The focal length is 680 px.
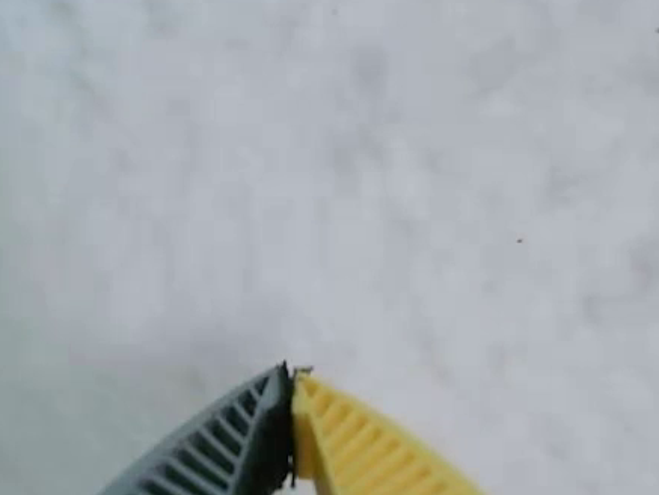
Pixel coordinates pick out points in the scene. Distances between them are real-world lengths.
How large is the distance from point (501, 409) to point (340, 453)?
0.181ft

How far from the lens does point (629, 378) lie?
0.492ft

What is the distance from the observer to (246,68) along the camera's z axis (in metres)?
0.178

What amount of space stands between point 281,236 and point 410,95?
48 millimetres

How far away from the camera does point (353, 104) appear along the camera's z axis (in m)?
0.173

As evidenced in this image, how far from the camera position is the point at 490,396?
152 millimetres

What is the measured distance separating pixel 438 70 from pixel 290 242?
5.8 cm

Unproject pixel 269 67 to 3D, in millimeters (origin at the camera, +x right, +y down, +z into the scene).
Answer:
(-16, -46, 178)

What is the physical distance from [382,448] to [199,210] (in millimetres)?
83

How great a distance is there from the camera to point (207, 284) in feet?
0.538

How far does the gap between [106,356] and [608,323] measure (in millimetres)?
117

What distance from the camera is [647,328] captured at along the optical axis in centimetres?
15.3

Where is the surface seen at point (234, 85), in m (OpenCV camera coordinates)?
(-0.024, -0.042, 0.177)

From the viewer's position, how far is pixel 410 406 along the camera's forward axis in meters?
0.152

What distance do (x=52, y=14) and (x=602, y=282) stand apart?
15.8 centimetres

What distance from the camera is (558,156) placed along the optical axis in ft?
0.542

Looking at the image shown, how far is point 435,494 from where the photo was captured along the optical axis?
9.8cm

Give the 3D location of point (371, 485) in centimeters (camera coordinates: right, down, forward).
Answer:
(0.6, 3.6, 10.2)
